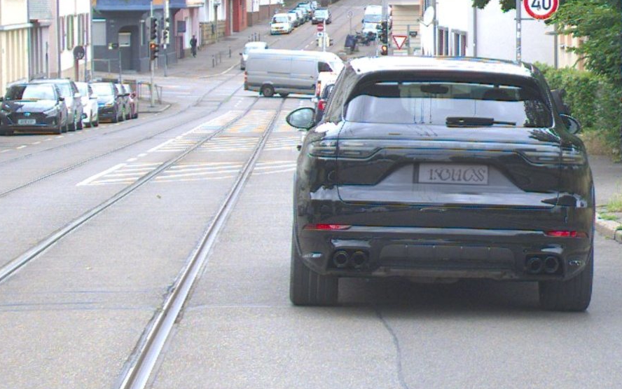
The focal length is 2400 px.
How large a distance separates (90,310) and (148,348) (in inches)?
88.9

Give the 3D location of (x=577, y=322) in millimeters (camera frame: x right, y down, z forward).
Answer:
(1701, 811, 15316)

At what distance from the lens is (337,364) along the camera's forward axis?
508 inches

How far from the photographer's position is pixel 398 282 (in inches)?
604

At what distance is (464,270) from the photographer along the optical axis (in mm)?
14759

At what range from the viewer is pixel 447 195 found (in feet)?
47.8

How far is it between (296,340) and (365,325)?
1.05m

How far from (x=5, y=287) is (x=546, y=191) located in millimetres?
5015

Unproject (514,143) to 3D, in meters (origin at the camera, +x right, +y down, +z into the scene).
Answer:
(1.25, -0.31, 14.71)

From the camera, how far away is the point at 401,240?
14.6m

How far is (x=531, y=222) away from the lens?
48.2 feet

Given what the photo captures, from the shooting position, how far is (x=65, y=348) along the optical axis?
13.6 metres

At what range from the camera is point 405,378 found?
40.8 ft

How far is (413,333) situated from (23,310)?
111 inches

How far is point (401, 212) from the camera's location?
1462 cm

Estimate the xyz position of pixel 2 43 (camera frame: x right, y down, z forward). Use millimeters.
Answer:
(-10251, -4999, 80422)
